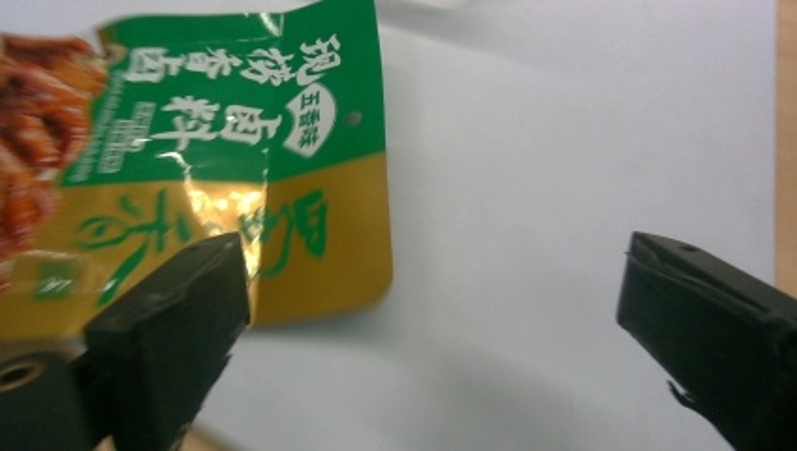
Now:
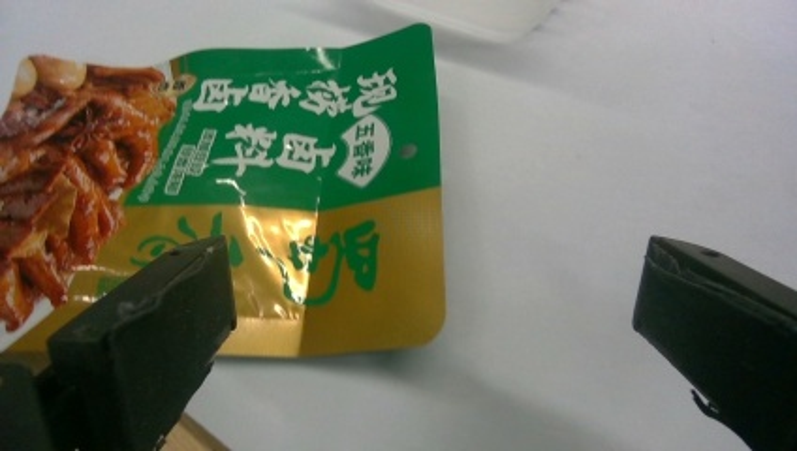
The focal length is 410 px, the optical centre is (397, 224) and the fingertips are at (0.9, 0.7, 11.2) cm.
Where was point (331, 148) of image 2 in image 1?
[276, 119]
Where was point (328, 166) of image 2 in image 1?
[274, 137]
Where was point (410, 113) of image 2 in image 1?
[355, 80]
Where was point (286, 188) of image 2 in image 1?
[232, 161]
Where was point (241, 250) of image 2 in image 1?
[188, 226]
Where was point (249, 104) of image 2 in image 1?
[187, 74]
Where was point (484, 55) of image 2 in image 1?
[428, 21]
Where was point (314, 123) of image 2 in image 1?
[258, 93]
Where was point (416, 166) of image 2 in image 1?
[361, 133]
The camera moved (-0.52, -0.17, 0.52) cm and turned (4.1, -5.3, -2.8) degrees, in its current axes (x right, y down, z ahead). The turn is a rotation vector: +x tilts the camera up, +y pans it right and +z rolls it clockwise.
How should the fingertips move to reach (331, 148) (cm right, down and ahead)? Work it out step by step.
Same point in image 1: (276, 119)
Lens distortion: small
Corrected for the turn = (276, 119) rotated by (-4.1, 5.3, 2.8) degrees = (322, 147)
Parallax in x = 322 - 331 = -9 px, too small to triangulate
Estimated depth ≈ 18.8 cm
Right of the camera = (x - centre x) × depth / focal length = (331 - 397) × 18.8 / 410 = -3.0 cm
Down from the camera = (y - centre y) × depth / focal length = (148 - 224) × 18.8 / 410 = -3.5 cm
From the fingertips = (right, down, depth) - fingertips = (-3.0, -3.5, 18.8) - (0.9, 0.7, 11.2) = (-3.9, -4.2, 7.6) cm
Would the fingertips close on that exact spot? no
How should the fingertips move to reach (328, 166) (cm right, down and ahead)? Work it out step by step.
Same point in image 1: (274, 137)
Lens distortion: small
Corrected for the turn = (274, 137) rotated by (-4.1, 5.3, 2.8) degrees = (319, 164)
Parallax in x = 319 - 328 = -9 px, too small to triangulate
Estimated depth ≈ 18.3 cm
Right of the camera = (x - centre x) × depth / focal length = (328 - 397) × 18.3 / 410 = -3.1 cm
Down from the camera = (y - centre y) × depth / focal length = (166 - 224) × 18.3 / 410 = -2.6 cm
From the fingertips = (right, down, depth) - fingertips = (-3.1, -2.6, 18.3) - (0.9, 0.7, 11.2) = (-4.0, -3.3, 7.1) cm
Would the fingertips close on that exact spot? no
